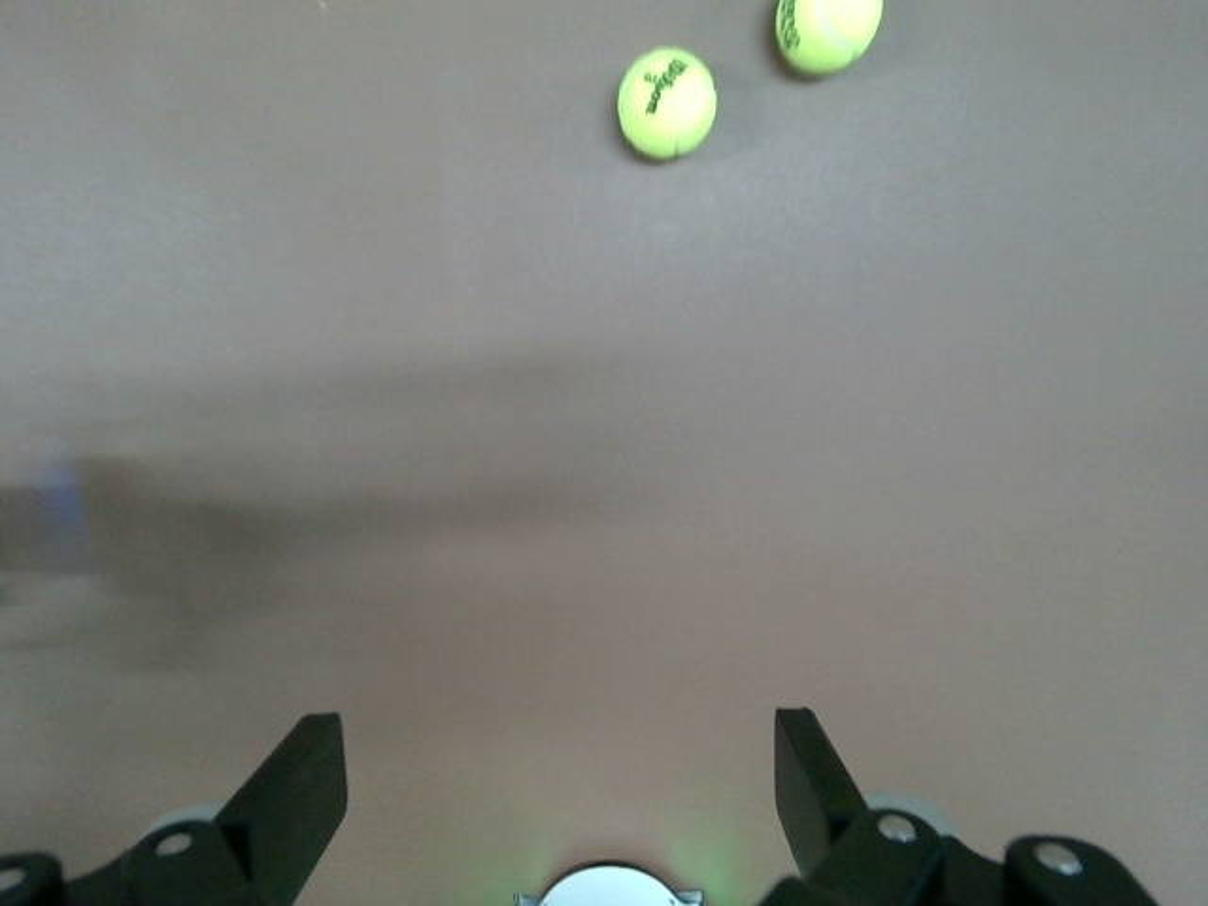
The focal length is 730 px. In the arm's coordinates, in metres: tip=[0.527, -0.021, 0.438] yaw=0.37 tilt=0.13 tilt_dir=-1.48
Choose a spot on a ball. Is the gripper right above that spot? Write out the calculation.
Ball: pixel (669, 95)
Spot straight below the gripper: (609, 397)
Offset right in the image ≈ 0.044 m
Offset up in the image ≈ 0.211 m
Image right, in the arm's axes = (cos(yaw), sin(yaw)) = (cos(0.37), sin(0.37)) = (0.932, 0.362)
Image up, in the arm's axes = (-sin(yaw), cos(yaw)) = (-0.362, 0.932)
Move = offset right × image right + offset up × image up = 0.044 × (0.932, 0.362) + 0.211 × (-0.362, 0.932) = (-0.035, 0.213) m
New position = tip + move = (0.527, -0.021) + (-0.035, 0.213) = (0.492, 0.192) m
Length of the move = √((-0.035)² + 0.213²) = 0.216 m
Lined up (within 0.02 m)? 0.216 ≥ 0.02, so no
